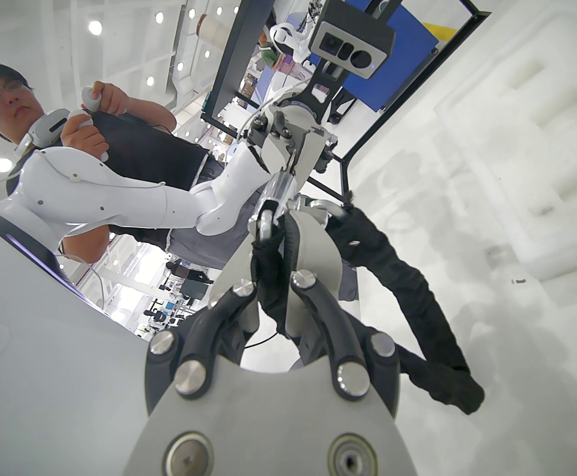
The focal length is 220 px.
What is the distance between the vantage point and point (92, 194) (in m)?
0.30

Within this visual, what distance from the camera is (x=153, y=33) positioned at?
4133 millimetres

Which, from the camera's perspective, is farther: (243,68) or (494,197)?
(243,68)

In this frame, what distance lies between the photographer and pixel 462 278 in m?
0.24

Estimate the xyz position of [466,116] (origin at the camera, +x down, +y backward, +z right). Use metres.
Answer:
(-0.171, -0.287, 0.275)

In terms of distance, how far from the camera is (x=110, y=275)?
13.555 ft

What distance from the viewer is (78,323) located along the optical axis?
23.0cm

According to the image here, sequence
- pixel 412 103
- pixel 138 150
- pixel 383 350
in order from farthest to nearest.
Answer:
pixel 138 150
pixel 412 103
pixel 383 350

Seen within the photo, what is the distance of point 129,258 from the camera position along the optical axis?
428.7 centimetres

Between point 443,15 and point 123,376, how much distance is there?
11.114 feet

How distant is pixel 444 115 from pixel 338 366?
0.43 m

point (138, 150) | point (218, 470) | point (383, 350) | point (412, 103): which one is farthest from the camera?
point (138, 150)

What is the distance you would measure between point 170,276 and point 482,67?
4.48 metres

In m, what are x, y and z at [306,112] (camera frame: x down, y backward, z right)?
(-0.138, -0.241, 0.033)

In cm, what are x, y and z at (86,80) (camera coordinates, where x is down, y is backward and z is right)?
(-269.5, -353.0, -332.3)

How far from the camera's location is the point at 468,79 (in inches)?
11.89

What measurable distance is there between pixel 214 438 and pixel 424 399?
0.953ft

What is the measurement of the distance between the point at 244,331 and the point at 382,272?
0.335 ft

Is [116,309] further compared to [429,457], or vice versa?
[116,309]

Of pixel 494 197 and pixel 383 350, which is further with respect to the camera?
pixel 494 197

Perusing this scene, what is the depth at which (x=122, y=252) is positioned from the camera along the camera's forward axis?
425.5 cm

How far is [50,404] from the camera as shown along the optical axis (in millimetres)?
185

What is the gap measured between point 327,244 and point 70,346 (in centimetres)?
28.7
